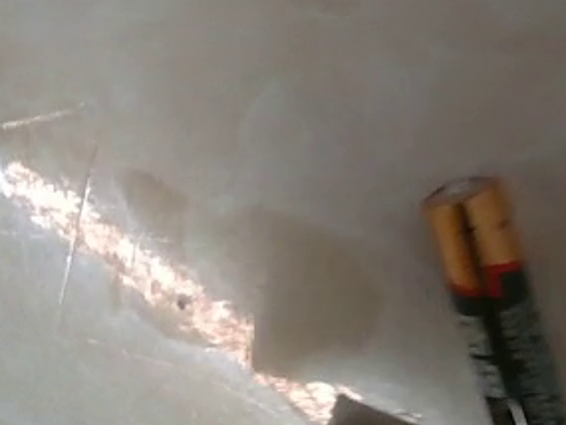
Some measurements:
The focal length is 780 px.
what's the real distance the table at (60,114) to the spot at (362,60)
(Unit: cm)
~4.3 cm

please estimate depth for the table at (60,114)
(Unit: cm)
Somewhere near 11.3 cm.

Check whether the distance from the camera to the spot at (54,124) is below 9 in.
Yes

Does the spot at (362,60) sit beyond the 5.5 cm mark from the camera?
Yes

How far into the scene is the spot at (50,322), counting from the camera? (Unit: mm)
The depth is 123 mm.

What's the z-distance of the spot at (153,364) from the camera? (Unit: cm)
12.0 cm.

